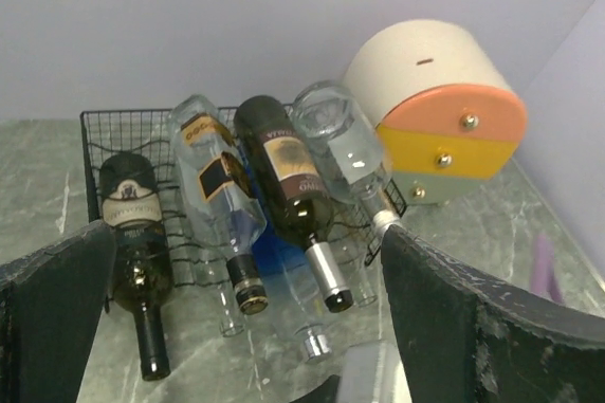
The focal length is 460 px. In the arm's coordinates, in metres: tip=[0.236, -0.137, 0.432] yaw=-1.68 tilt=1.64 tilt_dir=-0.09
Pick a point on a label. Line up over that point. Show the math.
Label: pixel (283, 146)
Going straight down, the gripper lands: below the image
Gap right in the image ≈ 0.082 m
Gap up in the image ≈ 0.312 m
Image right, in the arm's axes = (cos(yaw), sin(yaw)) = (cos(-1.68), sin(-1.68)) = (-0.109, -0.994)
Image up, in the arm's axes = (-sin(yaw), cos(yaw)) = (0.994, -0.109)
Move = gap right × image right + gap up × image up = 0.082 × (-0.109, -0.994) + 0.312 × (0.994, -0.109) = (0.301, -0.116) m
Goal = tip + move = (0.236, -0.137) + (0.301, -0.116) = (0.537, -0.253) m
Distance to move = √(0.301² + (-0.116)²) = 0.323 m
Already lined up (within 0.02 m)? 0.323 ≥ 0.02, so no
